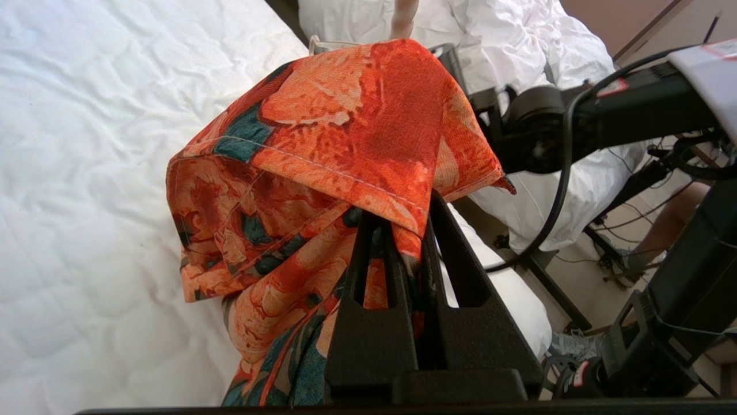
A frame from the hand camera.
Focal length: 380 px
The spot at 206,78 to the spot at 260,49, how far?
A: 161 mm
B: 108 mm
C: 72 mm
A
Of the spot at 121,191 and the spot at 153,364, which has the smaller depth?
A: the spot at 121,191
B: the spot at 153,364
B
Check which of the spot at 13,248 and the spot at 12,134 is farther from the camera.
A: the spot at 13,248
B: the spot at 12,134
B
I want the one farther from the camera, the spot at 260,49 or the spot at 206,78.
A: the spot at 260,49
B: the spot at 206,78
A
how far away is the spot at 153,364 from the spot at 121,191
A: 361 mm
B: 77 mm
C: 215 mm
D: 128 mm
C
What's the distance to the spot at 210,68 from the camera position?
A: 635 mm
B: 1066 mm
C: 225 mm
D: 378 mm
A
